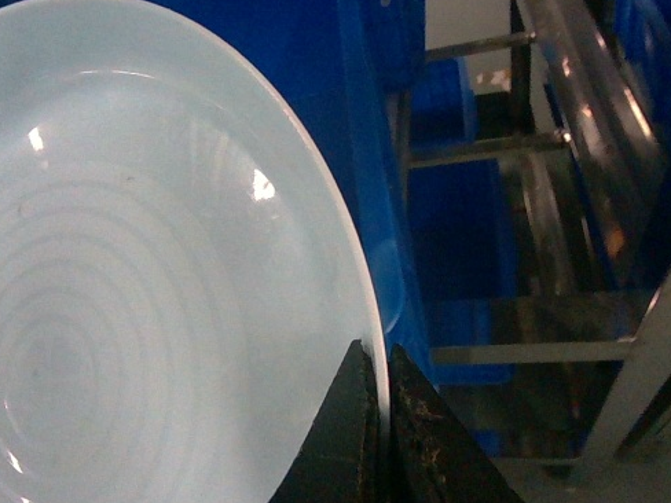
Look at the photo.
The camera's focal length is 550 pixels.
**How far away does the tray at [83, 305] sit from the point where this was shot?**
13.1 cm

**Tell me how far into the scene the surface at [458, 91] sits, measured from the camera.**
108.8 cm

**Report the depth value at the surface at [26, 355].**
13.6 cm

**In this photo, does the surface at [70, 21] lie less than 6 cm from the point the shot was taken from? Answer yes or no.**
no

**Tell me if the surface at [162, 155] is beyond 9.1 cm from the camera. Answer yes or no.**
yes

